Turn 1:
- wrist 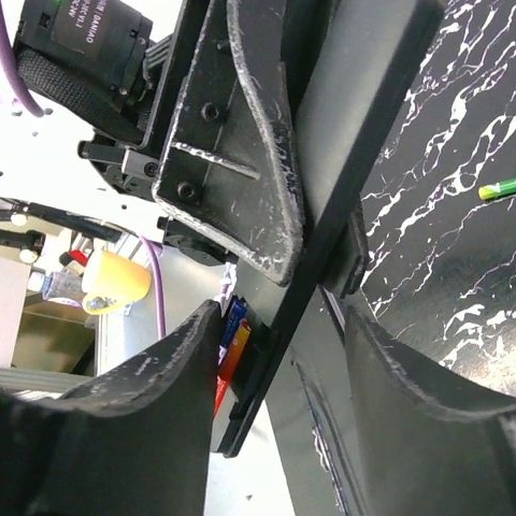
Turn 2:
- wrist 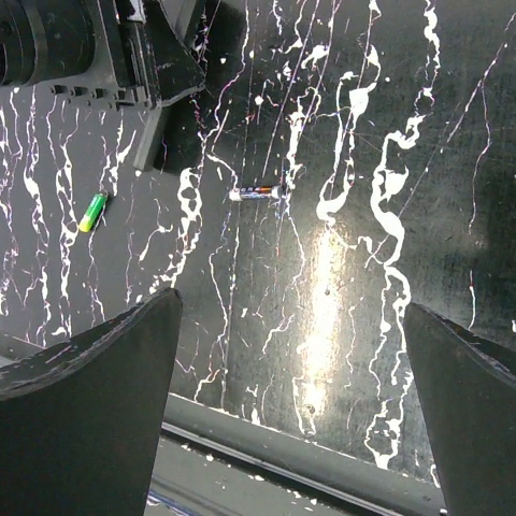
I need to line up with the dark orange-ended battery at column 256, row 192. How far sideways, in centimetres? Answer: left by 2.6 cm
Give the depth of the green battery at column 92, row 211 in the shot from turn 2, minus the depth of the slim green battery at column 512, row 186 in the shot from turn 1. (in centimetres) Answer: 7.9 cm
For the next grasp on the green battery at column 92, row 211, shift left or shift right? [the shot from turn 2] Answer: left
